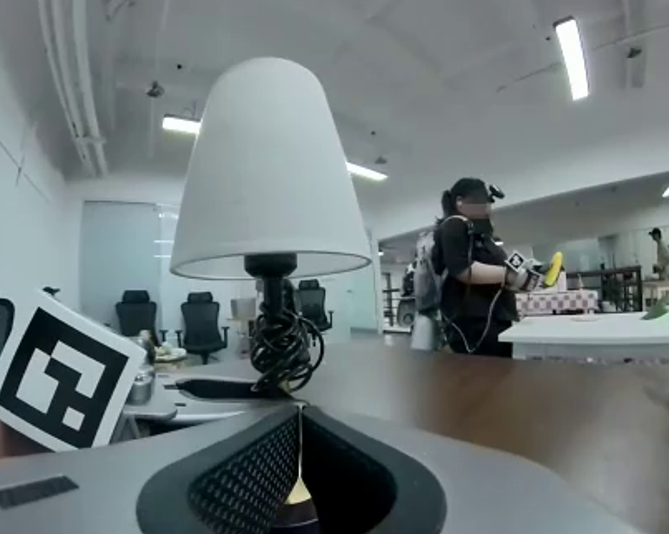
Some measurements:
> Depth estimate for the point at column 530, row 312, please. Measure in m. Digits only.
2.57
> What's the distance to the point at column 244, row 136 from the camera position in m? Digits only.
0.14
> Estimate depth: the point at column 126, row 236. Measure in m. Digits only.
2.67
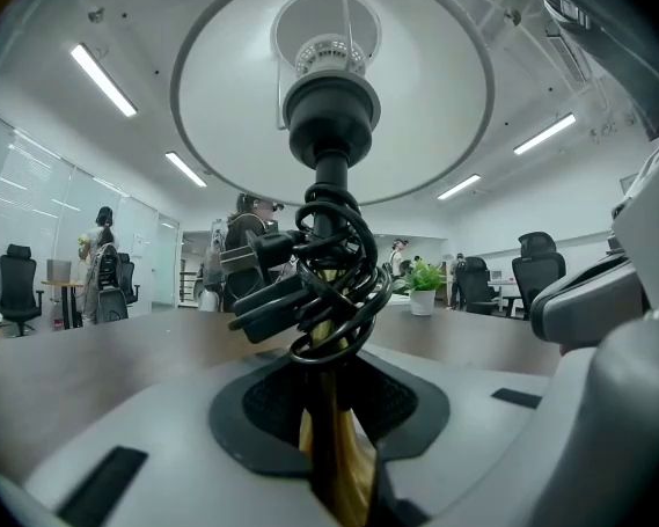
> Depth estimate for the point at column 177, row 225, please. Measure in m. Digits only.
3.61
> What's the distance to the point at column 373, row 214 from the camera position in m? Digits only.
4.86
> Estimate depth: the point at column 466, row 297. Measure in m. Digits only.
1.53
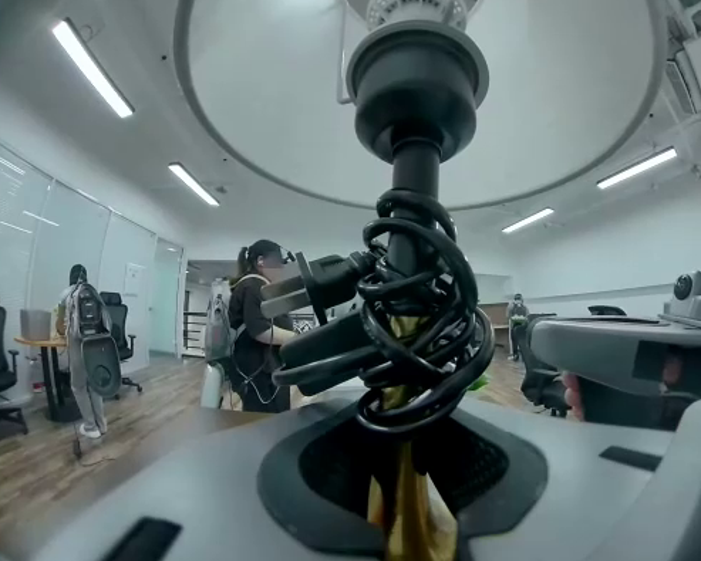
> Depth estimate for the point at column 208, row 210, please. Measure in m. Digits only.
4.26
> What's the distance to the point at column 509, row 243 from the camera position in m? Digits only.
4.93
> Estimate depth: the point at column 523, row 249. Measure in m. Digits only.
4.56
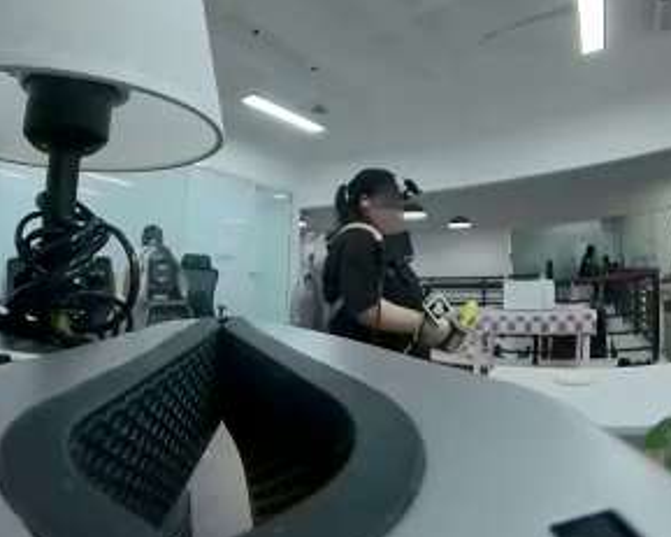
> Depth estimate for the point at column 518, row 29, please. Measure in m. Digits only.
3.20
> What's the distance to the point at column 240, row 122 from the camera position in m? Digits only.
4.38
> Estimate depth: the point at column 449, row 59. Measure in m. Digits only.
3.86
